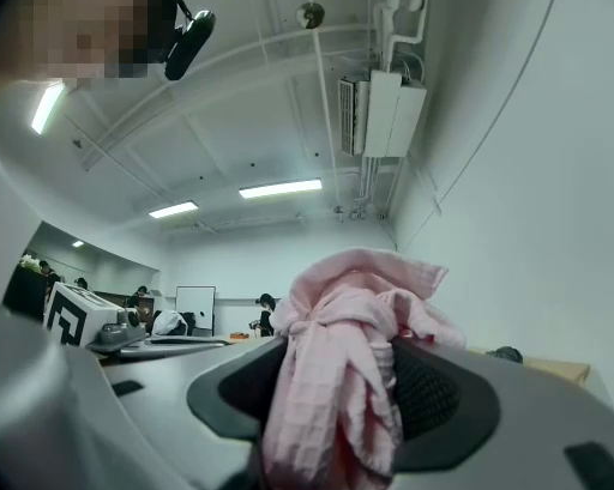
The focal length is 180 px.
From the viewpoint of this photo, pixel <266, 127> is 229 cm away.
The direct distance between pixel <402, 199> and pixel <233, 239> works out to 367 cm.
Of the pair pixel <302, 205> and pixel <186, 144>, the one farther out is pixel <302, 205>.
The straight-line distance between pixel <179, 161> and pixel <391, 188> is 367 cm.
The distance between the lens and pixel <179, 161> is 272 cm.
